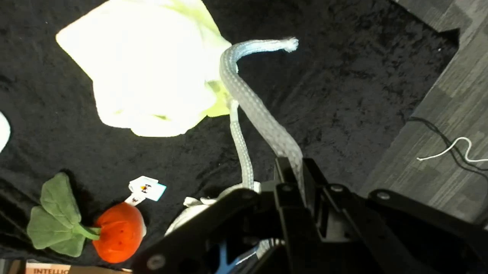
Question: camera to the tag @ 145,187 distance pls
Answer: I'd estimate 45.2 cm.

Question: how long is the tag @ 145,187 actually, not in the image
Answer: Roughly 5.4 cm.

